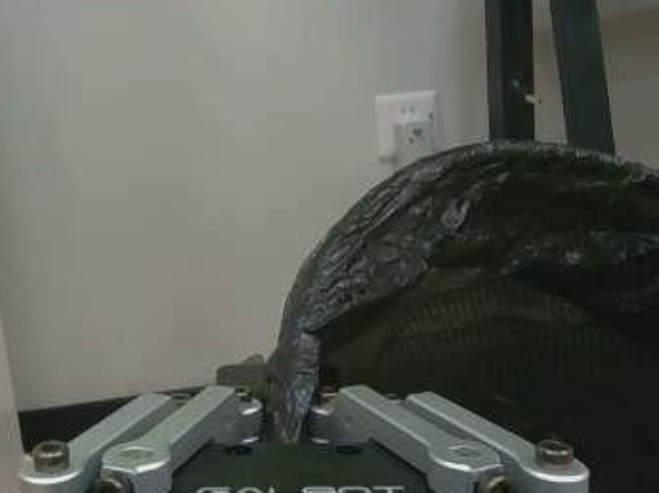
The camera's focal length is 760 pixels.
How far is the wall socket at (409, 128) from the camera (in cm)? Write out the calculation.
Physical span ≈ 7.5 cm
Opposite edges: (376, 131), (433, 127)
Span in pixels = sqrt((433 - 376)^2 + (131 - 127)^2) = 57 px
Distance from the camera = focal length * physical span / span in pixels = 760 * 7.5 / 57 = 100.0 cm
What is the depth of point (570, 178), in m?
0.26
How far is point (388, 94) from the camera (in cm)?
100.7
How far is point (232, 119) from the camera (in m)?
0.99
